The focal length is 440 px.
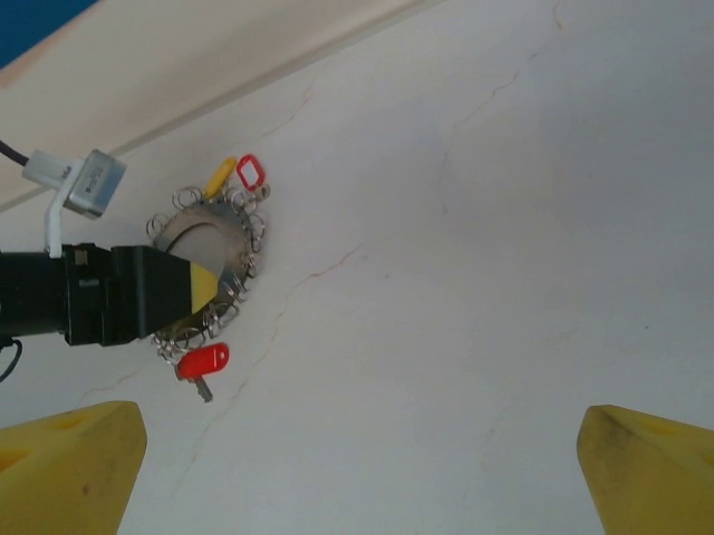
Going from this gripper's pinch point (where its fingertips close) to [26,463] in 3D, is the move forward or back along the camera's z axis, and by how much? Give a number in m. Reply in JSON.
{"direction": "back", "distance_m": 0.028}

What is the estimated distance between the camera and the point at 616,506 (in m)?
0.082

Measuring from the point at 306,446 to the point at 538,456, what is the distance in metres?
0.141

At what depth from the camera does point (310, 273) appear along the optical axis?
0.334 m

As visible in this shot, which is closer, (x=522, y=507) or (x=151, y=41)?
(x=522, y=507)

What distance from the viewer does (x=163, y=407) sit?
0.353 metres

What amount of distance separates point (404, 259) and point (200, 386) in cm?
18.9

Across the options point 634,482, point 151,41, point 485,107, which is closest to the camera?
point 634,482

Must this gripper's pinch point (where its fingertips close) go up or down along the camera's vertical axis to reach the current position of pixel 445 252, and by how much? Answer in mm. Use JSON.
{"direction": "up", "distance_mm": 44}

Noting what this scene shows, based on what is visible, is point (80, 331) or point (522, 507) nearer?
point (522, 507)

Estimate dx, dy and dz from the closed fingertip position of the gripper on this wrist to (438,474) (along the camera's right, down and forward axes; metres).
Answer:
(0.045, 0.081, 0.147)

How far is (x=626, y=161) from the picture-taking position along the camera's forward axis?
0.257m

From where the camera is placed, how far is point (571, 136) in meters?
0.279

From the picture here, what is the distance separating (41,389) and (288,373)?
30.1 centimetres

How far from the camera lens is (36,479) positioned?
0.065 meters

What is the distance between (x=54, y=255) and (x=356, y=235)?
19.5 cm

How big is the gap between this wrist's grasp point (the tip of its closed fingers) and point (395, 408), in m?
0.181

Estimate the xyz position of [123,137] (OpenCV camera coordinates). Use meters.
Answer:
(-0.300, -0.169, 0.564)

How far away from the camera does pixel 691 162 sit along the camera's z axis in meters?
0.241

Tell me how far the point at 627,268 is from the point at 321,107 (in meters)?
0.282

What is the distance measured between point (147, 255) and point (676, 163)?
12.54 inches

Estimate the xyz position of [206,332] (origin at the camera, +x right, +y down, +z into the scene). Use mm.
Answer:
(-121, 53, 358)

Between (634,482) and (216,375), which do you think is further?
(216,375)

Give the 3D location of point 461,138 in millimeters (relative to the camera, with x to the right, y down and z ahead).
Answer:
(77, -93, 316)

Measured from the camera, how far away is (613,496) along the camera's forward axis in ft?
0.272

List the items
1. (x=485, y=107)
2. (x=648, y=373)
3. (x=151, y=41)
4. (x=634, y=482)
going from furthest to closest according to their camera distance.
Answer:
1. (x=151, y=41)
2. (x=485, y=107)
3. (x=648, y=373)
4. (x=634, y=482)

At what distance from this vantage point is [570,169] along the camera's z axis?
27.1cm
